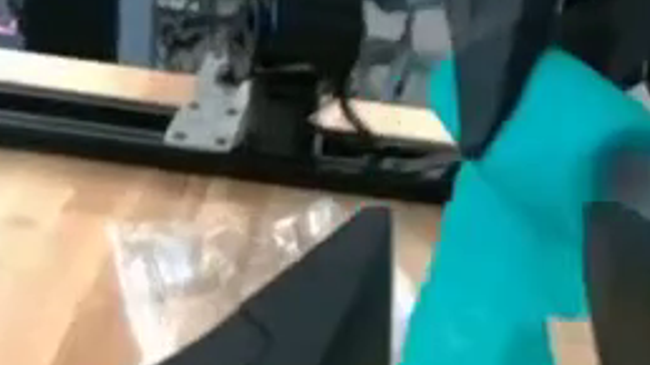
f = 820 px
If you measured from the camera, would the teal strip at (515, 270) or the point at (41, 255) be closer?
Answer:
The teal strip at (515, 270)
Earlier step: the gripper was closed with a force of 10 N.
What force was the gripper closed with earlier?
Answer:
10 N
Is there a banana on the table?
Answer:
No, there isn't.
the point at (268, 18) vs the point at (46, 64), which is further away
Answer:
The point at (46, 64)
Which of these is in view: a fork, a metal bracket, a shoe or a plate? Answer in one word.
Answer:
Bracket
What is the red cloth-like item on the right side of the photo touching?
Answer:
The cloth-like item on the right is teal, not red, and it is touching a dark gripper finger.
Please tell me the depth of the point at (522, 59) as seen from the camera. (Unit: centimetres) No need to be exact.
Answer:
Approximately 20 cm
